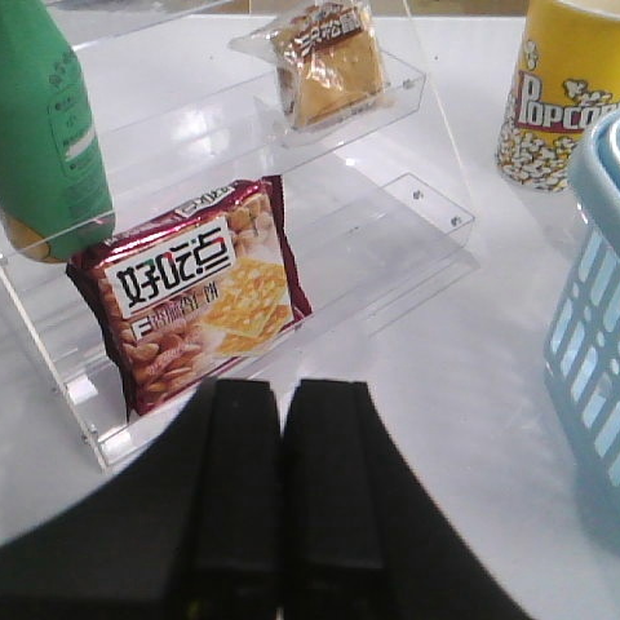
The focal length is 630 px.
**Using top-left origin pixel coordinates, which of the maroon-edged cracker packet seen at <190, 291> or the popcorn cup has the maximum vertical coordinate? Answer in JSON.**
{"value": "the maroon-edged cracker packet"}

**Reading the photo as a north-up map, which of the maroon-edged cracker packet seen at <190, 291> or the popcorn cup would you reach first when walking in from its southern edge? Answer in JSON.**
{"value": "the maroon-edged cracker packet"}

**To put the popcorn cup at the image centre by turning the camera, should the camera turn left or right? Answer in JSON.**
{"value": "right"}

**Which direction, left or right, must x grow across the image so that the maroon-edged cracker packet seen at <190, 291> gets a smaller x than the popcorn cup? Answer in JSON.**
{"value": "right"}

